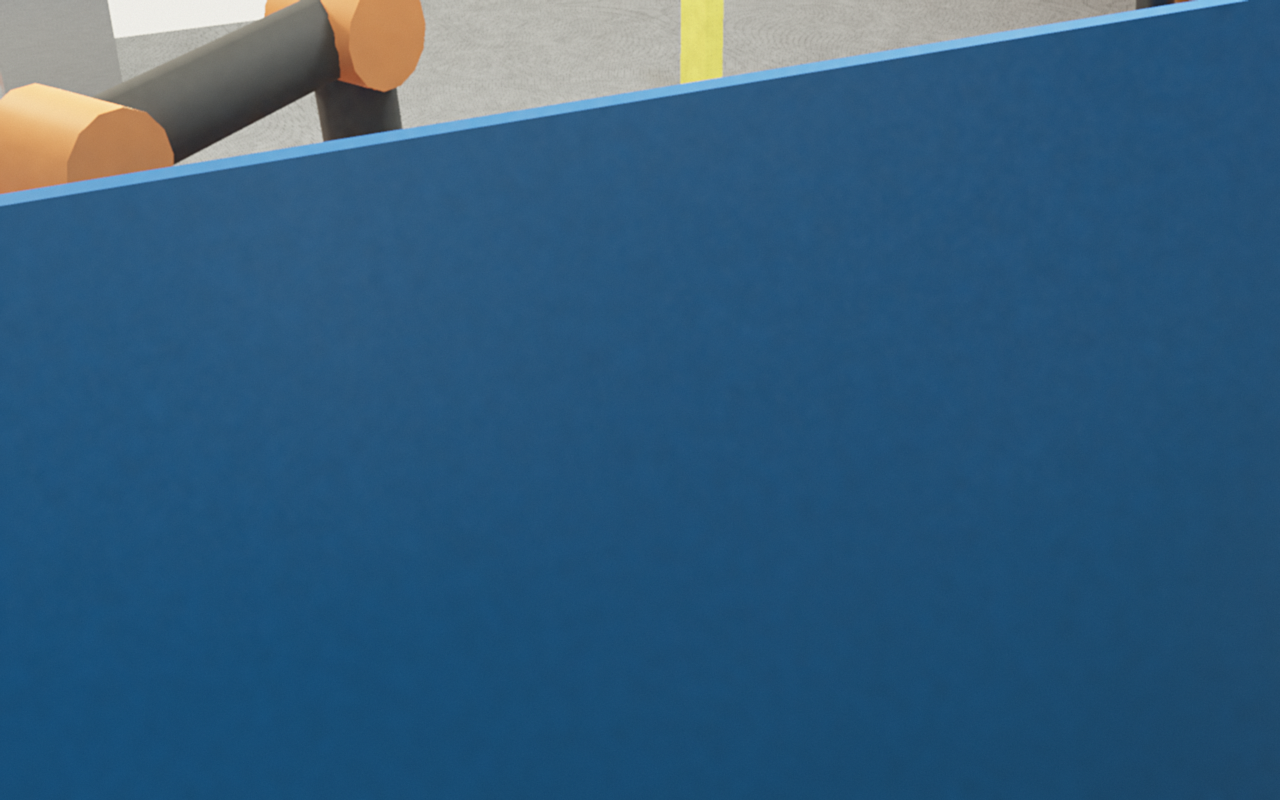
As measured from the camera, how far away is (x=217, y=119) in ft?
4.095

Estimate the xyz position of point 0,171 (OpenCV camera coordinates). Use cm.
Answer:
(-49.1, -17.5, 116.9)

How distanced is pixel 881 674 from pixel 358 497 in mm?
589

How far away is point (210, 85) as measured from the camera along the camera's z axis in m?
1.240

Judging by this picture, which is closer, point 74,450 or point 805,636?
point 74,450

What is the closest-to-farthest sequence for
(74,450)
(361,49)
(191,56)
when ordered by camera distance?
(74,450) → (191,56) → (361,49)

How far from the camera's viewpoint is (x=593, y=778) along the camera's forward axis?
4.372ft

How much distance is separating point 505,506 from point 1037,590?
610 millimetres

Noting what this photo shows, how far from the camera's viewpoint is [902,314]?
1.262 metres

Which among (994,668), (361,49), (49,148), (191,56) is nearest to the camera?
(49,148)

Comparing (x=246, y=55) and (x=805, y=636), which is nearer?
(x=246, y=55)

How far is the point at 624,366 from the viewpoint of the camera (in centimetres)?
115.5

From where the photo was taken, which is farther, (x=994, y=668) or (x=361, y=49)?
(x=994, y=668)

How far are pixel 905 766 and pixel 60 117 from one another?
38.88 inches

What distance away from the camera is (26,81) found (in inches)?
172.46

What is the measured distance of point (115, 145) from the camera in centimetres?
115.2

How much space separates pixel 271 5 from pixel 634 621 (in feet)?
2.096

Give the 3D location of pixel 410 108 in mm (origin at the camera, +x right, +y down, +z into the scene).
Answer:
(-753, -957, 5002)

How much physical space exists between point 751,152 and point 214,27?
5.234m

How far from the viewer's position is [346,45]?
1.329 metres

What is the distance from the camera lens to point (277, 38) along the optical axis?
129.5cm

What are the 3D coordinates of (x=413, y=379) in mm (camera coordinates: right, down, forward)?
(-160, -14, 1076)

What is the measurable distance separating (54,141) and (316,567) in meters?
0.373
